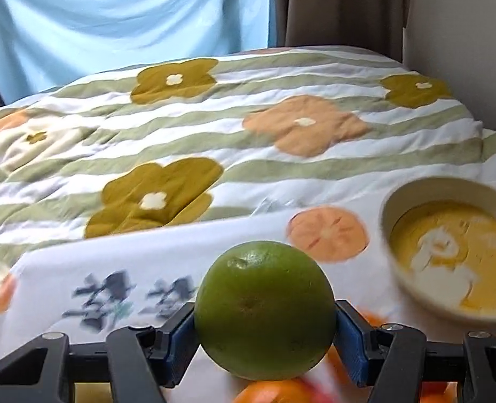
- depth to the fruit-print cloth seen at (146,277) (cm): 38.1
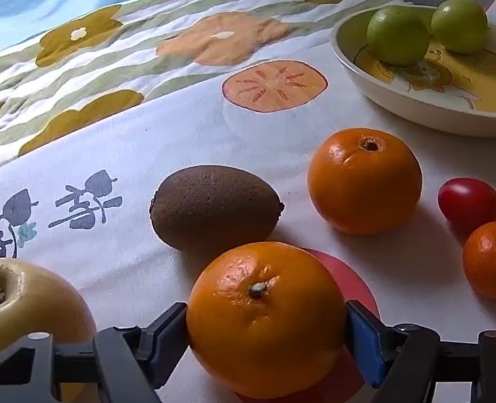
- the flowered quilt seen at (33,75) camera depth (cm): 89.9
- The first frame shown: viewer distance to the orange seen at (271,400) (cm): 23.2
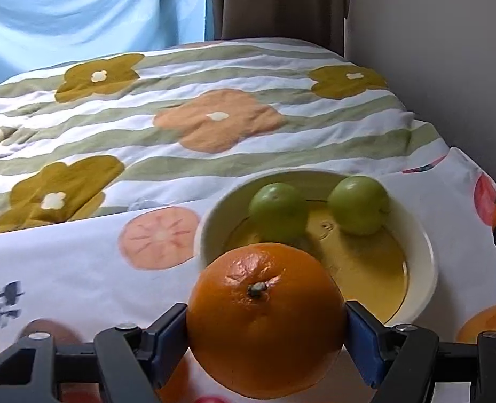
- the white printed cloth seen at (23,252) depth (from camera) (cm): 36.3
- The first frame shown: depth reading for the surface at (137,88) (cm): 117.9
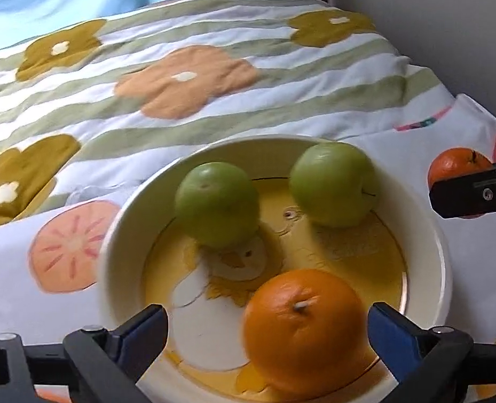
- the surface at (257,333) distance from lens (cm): 17.2
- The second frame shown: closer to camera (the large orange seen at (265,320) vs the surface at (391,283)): large orange seen at (265,320)
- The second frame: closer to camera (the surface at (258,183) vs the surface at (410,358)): surface at (410,358)
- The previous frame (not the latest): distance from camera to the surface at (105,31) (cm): 143.1
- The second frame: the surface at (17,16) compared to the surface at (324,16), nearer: surface at (324,16)
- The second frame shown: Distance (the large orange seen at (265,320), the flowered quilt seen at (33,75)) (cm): 103.1
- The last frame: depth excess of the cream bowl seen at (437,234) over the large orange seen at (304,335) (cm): 5.6
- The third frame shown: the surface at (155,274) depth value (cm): 34.2
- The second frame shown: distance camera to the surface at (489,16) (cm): 40.2
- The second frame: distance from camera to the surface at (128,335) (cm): 10.7
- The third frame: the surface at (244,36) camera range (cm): 146.0
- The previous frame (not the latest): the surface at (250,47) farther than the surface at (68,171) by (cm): 46.1
